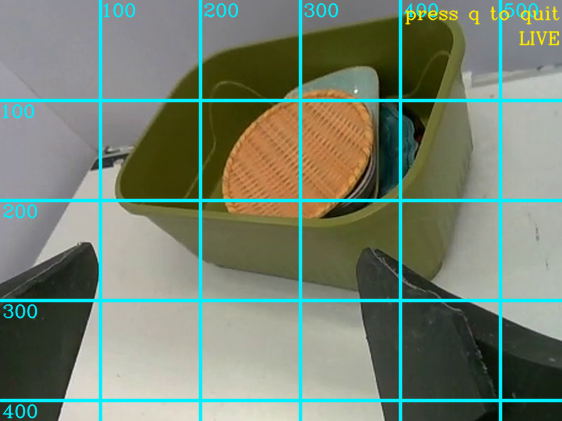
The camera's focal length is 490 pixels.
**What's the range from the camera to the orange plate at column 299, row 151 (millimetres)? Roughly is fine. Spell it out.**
Five hundred thirty-one millimetres.

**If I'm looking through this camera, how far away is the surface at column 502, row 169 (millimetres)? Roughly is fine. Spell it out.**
Five hundred fifty-two millimetres.

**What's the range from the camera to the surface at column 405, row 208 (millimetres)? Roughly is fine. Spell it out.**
Three hundred ninety-eight millimetres.

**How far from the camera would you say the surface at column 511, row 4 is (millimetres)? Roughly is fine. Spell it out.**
Five hundred eighty-nine millimetres.

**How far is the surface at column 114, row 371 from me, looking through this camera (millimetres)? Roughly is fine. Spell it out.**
Six hundred thirty-one millimetres.

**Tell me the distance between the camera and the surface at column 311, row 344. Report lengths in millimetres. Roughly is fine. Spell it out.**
Five hundred twenty-seven millimetres.

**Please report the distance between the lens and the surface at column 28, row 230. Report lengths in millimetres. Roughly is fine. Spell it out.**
Nine hundred twenty-seven millimetres.

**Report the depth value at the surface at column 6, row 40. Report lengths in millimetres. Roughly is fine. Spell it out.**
Eight hundred forty-nine millimetres.

